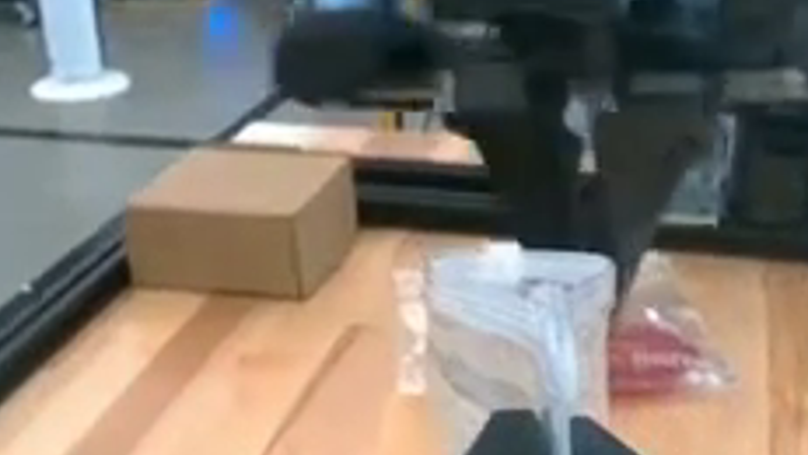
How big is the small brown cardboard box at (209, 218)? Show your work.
True span ≈ 13.2 cm
Endpoints: (127, 213), (354, 228)
Apparent span = √((354 - 127)² + (228 - 213)²) = 227 px
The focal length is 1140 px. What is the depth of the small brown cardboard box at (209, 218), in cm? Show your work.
Distance from the camera = focal length · true span / apparent span = 1140 · 13.2 / 227 = 66.3 cm
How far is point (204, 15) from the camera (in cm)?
454.3
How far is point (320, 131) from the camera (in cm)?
88.6
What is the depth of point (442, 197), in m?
0.733
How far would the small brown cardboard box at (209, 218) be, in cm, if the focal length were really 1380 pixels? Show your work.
Distance from the camera = focal length · true span / apparent span = 1380 · 13.2 / 227 = 80.2 cm
